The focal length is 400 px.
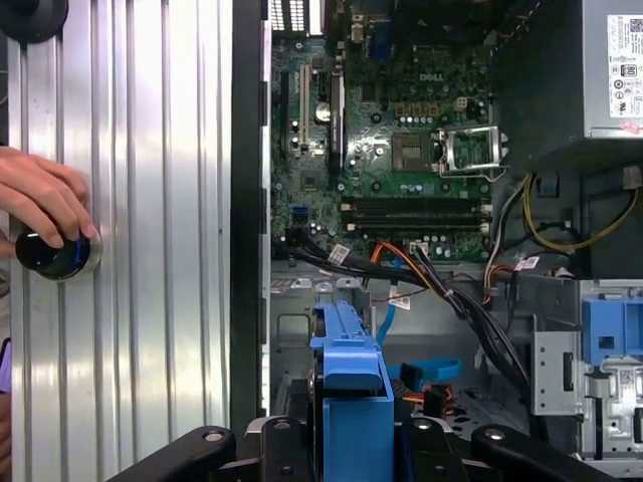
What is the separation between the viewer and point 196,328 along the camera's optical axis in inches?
17.39

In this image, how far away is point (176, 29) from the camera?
451mm

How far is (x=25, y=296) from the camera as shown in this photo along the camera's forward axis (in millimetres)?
441

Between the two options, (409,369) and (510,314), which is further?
(510,314)

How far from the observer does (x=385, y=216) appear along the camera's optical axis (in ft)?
1.389

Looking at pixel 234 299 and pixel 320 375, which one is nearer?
pixel 320 375

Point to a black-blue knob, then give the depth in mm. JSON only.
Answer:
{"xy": [48, 252], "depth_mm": 387}

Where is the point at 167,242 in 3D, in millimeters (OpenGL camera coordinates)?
(-169, 3, -444)

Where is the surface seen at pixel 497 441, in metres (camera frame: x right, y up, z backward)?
(0.049, -0.053, -0.107)

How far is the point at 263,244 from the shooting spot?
27.8 cm

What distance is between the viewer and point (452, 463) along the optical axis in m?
0.092

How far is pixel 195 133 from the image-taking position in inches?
17.63

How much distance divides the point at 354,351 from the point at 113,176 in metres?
0.413

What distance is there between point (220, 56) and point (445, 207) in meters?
0.304

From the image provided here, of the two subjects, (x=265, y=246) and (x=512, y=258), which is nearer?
(x=265, y=246)

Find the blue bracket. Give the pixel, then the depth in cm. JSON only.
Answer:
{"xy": [351, 387], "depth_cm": 12.1}

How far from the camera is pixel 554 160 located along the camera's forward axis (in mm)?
362

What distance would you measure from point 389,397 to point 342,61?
0.336 meters

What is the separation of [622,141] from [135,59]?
0.482 m
